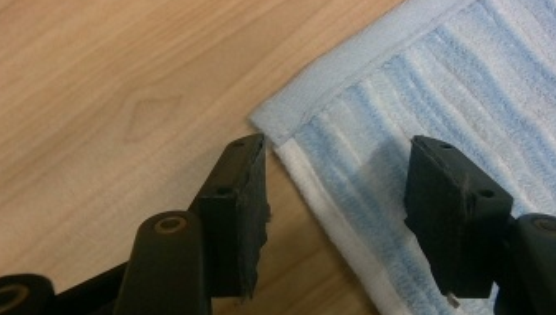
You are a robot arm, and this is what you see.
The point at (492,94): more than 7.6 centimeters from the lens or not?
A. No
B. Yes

B. Yes

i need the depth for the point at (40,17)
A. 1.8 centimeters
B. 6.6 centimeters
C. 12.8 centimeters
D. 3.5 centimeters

C. 12.8 centimeters

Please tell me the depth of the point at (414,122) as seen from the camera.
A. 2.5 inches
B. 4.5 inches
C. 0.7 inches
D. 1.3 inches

B. 4.5 inches

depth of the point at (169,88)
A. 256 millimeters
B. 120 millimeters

B. 120 millimeters

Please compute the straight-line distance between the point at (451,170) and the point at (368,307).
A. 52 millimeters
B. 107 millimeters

A. 52 millimeters

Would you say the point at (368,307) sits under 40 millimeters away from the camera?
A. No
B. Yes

A. No

